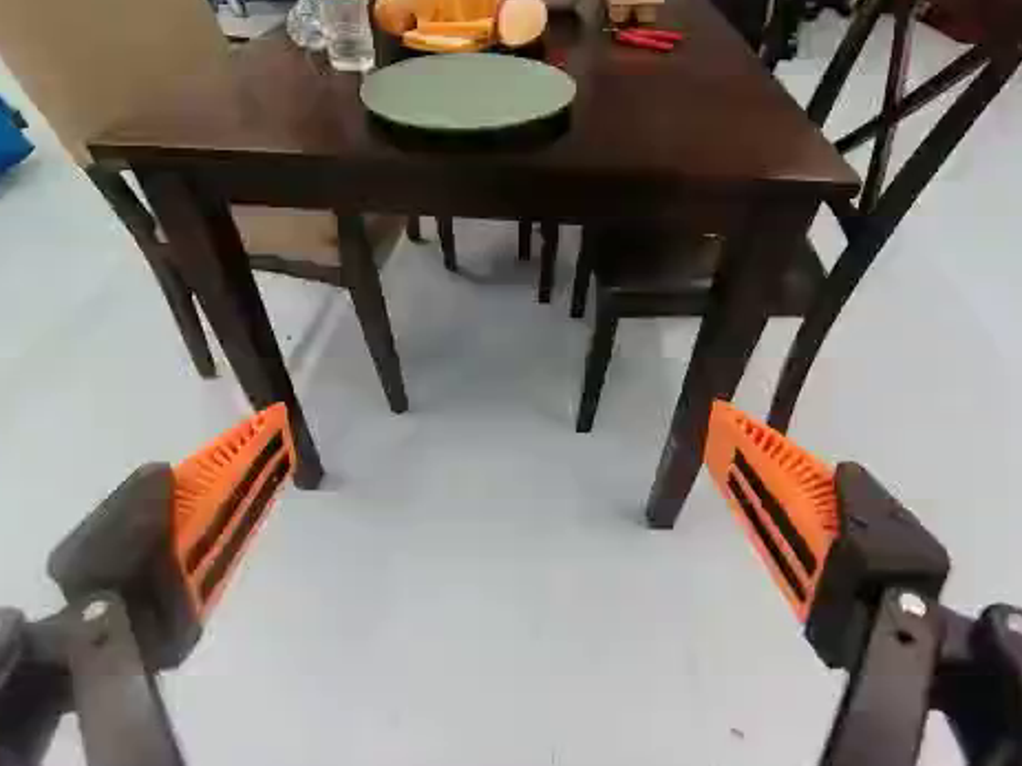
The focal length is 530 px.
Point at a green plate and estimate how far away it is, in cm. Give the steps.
Position in the image: (442, 93)
Edge pixels: (363, 99), (574, 86)
Apparent span = sqrt((574 - 363)^2 + (99 - 86)^2) = 211 px
Actual span: about 24.9 cm
Distance from the camera = focal length * actual span / apparent span = 530 * 24.9 / 211 = 62.5 cm
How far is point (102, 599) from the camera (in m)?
0.10
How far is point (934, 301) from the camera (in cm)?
142.8
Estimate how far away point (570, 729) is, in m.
0.75
